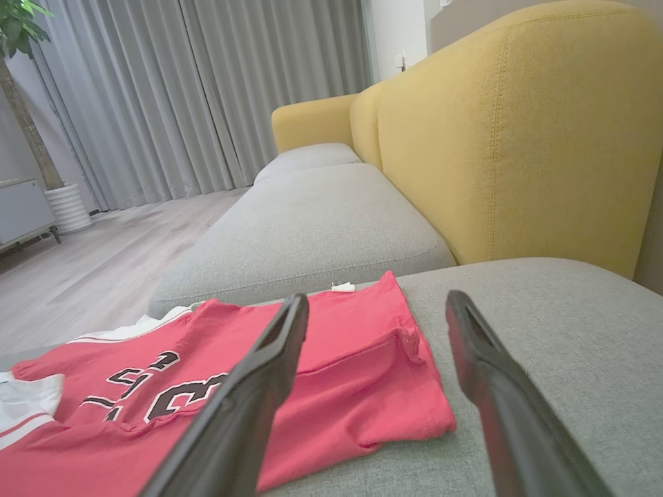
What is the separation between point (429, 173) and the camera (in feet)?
2.437

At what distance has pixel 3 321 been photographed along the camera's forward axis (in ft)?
5.016

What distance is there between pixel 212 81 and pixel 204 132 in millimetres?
455

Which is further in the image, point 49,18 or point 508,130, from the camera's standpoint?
point 49,18

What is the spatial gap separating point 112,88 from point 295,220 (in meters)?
3.446

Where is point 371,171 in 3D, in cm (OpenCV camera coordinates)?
(15.0, -28.0, 126.3)

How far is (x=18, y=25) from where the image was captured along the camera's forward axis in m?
2.502

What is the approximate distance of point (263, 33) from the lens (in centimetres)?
320.1

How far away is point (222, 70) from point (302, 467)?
3.680 m

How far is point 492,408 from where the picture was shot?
0.069 m

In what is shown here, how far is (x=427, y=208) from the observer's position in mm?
787

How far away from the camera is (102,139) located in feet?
11.369

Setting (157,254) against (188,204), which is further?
(188,204)

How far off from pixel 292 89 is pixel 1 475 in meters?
3.543

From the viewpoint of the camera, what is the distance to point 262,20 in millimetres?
3171

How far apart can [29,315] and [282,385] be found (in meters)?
1.924

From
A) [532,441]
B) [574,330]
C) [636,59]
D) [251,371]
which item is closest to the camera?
[532,441]

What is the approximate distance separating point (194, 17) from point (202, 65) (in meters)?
0.369

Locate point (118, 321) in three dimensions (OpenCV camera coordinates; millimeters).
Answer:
(-771, 268, 1307)

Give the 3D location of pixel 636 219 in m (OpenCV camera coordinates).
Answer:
(0.494, -0.049, 0.495)

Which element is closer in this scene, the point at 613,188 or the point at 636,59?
the point at 636,59

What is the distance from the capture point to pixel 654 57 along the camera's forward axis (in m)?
0.421

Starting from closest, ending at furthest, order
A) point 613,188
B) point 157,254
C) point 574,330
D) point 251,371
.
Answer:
1. point 251,371
2. point 574,330
3. point 613,188
4. point 157,254
